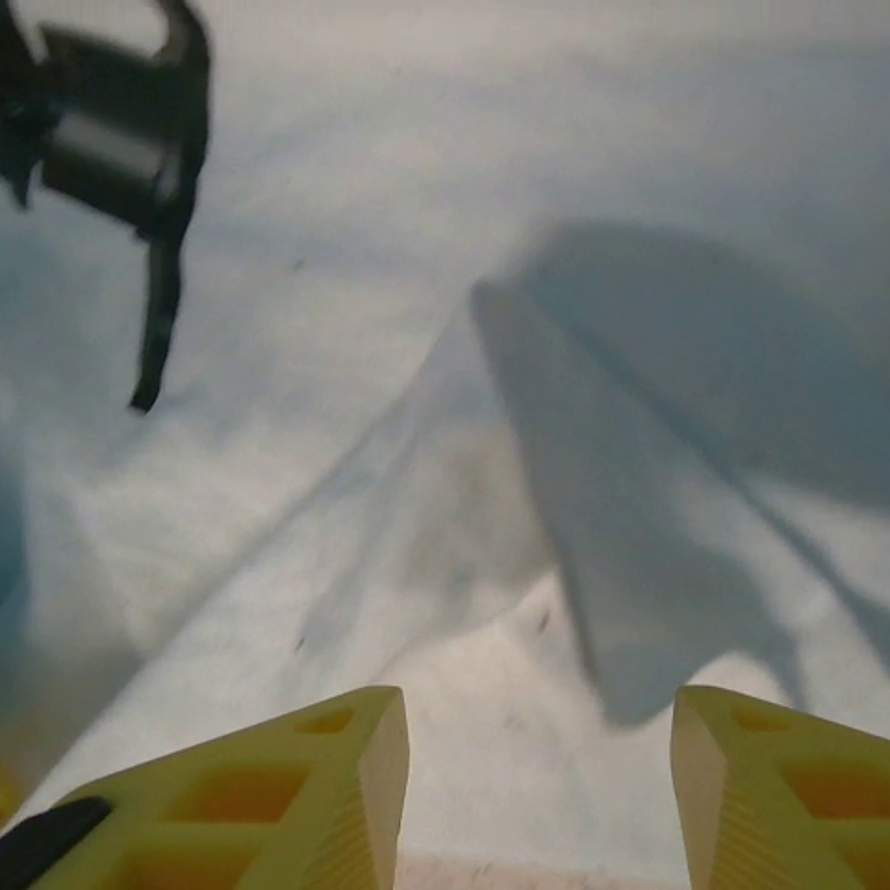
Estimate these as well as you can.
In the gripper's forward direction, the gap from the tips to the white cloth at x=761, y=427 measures 5.0 cm.
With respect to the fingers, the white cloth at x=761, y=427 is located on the right.
